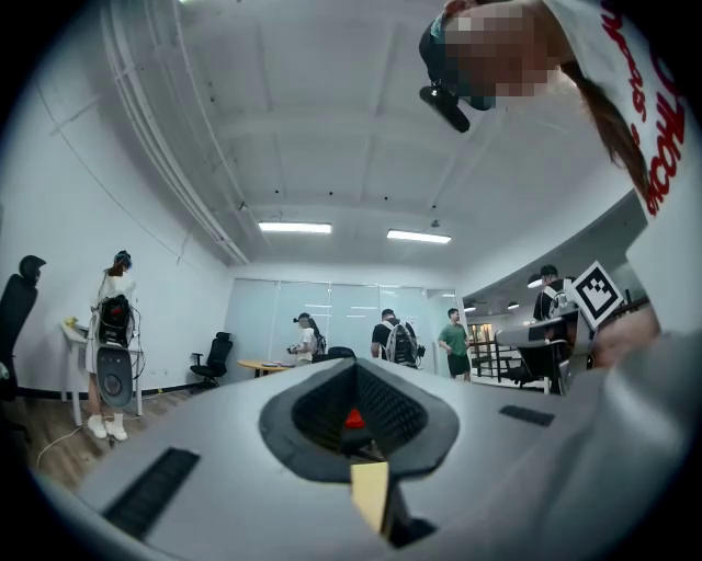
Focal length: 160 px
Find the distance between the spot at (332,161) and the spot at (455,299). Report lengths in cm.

Roughly 396 cm.

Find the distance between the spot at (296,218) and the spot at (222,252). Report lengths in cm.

Roughly 178 cm.

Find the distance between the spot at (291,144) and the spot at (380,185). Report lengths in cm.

Roughly 165 cm.

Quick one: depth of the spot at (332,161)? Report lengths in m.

Roughly 2.31 m.

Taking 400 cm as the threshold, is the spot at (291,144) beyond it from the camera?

Nope.

